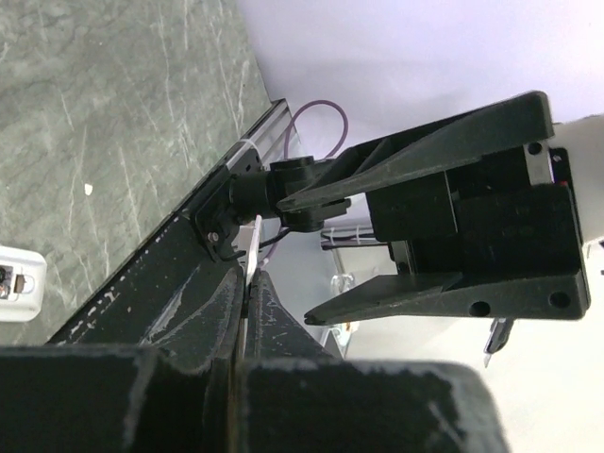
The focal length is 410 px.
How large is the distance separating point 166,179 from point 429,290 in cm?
32.2

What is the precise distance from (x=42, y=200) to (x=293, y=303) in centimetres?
47.5

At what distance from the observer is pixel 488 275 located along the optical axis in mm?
210

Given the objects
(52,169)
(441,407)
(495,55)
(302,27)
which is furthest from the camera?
(302,27)

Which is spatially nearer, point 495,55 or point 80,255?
point 80,255

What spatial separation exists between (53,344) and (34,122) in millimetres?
171

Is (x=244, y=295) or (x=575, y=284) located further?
(x=575, y=284)

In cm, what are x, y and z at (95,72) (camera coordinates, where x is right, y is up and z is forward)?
(-18.8, 14.1, 35.5)

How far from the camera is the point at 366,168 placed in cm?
21.1

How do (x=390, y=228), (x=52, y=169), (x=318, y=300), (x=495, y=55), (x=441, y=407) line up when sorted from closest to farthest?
(x=441, y=407) < (x=390, y=228) < (x=52, y=169) < (x=495, y=55) < (x=318, y=300)

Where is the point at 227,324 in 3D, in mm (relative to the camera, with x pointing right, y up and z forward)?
(-17, -22, 90)

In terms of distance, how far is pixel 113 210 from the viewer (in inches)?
14.15

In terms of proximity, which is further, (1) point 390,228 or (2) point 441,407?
(1) point 390,228

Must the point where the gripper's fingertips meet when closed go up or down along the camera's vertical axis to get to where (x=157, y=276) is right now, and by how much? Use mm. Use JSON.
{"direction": "down", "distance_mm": 33}

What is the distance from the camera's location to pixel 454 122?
0.632 feet

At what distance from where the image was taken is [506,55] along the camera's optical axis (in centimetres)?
62.2

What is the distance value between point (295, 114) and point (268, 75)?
0.086 m

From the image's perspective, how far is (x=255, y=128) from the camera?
2.100 feet

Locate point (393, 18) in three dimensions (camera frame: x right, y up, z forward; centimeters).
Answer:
(13.7, 31.6, 63.1)

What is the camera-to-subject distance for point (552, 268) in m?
0.199

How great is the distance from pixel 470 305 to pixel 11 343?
0.955 feet

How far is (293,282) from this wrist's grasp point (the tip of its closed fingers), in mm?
574

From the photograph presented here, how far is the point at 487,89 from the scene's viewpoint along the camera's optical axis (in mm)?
655

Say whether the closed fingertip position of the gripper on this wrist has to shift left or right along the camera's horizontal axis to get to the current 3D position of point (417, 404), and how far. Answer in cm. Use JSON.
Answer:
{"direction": "right", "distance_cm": 2.8}

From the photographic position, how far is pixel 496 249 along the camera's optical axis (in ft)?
0.698

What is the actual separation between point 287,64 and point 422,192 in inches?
22.14

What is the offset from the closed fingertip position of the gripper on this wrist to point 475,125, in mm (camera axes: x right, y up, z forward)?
(95, 63, 39)
